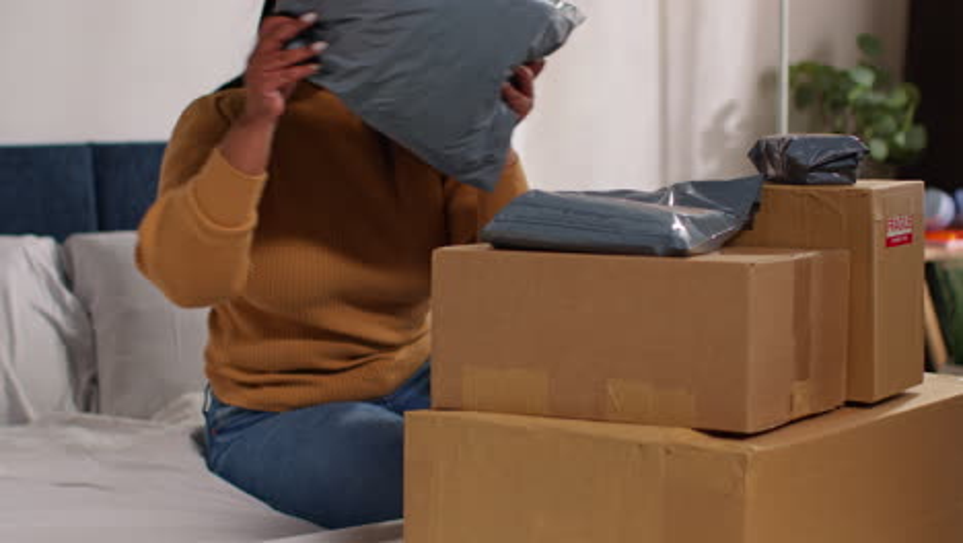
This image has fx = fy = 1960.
How much distance separates the camera from the blue jeans?
(A) 5.80 meters (B) 12.68 meters (C) 1.22 meters (D) 2.66 meters
(D)
Of the two, the mustard yellow sweater and the black plastic package near (628, 219), which one is farther back?
(A) the mustard yellow sweater (B) the black plastic package
(A)
Tell me the distance between the mustard yellow sweater near (307, 249) and the black plastic package near (628, 219).
(A) 1.39 meters (B) 0.65 meters
(B)
Does the surface at (77, 38) sit beyond the 8 meters mark from the camera?
(A) No (B) Yes
(A)
Which of the surface at (492, 295) and the surface at (54, 112) is the camera farther from?
(A) the surface at (54, 112) (B) the surface at (492, 295)
(A)
Give me the range from the camera to the cardboard box near (643, 336).
(A) 0.72 meters (B) 2.24 meters (C) 1.27 meters (D) 0.41 meters
(B)
Quick one: depth of the surface at (690, 459)?
(A) 1.18 meters (B) 2.17 meters
(B)
